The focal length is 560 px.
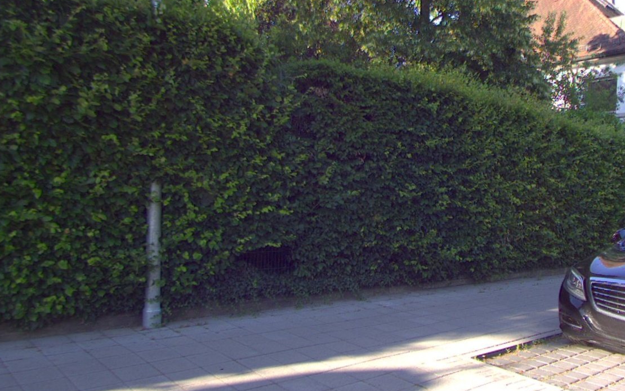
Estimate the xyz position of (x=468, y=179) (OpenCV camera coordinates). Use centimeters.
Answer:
(235, -23, 830)

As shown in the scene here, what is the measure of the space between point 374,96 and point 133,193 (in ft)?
10.7

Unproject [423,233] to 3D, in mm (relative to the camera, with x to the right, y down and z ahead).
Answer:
(1608, 526, 7959)

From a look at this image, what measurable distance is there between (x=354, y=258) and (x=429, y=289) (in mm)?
1441

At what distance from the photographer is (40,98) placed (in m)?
4.76

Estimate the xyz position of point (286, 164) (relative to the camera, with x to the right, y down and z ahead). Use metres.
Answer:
(-0.30, -0.34, 6.49)

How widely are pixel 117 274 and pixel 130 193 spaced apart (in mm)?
746

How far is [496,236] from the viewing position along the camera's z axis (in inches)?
359

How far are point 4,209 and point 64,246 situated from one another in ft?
1.84

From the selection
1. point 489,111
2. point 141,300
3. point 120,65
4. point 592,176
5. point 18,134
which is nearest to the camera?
point 18,134

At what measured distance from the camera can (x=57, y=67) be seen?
4897 millimetres

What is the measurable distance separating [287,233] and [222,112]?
5.09ft

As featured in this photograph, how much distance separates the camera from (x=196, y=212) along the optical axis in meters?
5.82

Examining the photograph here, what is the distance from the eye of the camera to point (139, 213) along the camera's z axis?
5.57m

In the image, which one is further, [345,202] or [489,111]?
[489,111]

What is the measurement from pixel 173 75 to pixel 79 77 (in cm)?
102

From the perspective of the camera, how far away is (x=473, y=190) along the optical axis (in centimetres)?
848

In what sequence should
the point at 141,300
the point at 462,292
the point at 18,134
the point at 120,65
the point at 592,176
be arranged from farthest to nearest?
1. the point at 592,176
2. the point at 462,292
3. the point at 141,300
4. the point at 120,65
5. the point at 18,134

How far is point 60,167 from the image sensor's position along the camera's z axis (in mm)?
5033

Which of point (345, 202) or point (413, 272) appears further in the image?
point (413, 272)

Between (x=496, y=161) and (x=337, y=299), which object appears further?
(x=496, y=161)

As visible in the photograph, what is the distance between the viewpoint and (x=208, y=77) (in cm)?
571

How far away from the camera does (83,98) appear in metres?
4.90
